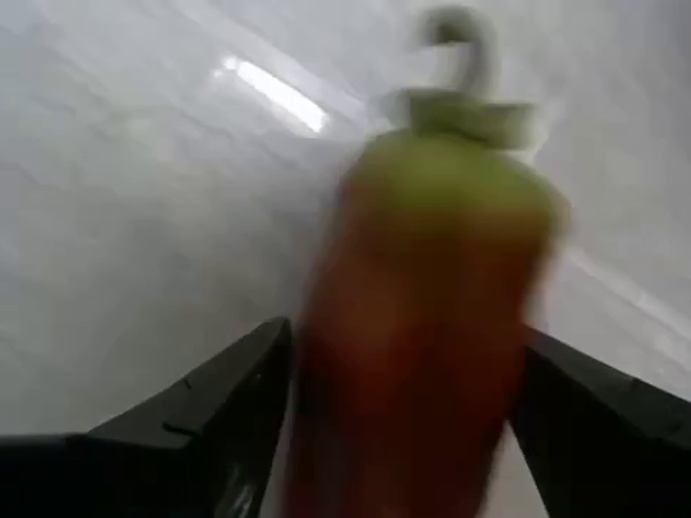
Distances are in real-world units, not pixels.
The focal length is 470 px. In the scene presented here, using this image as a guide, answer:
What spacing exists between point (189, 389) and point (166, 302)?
0.07 meters

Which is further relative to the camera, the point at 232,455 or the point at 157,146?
the point at 157,146

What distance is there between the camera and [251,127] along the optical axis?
12.7 cm

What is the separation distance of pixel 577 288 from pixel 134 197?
0.13m

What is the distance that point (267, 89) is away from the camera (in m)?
0.13

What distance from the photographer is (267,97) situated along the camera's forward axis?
0.13 metres

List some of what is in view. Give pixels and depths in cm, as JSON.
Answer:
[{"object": "red-and-green pepper", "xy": [421, 301], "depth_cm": 8.7}]

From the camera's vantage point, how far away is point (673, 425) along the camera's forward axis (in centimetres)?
6.0

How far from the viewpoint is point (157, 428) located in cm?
6.0

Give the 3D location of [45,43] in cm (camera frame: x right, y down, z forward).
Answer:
(-7.6, -5.5, 11.9)

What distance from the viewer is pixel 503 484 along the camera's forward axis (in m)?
0.14

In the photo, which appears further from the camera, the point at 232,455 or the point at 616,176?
the point at 616,176

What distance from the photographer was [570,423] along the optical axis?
7.4 centimetres

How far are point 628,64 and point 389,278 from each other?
0.332 ft

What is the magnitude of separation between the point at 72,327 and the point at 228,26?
91 mm

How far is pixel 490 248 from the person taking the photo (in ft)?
0.29

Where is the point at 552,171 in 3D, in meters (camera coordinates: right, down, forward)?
(0.059, -0.025, 0.133)
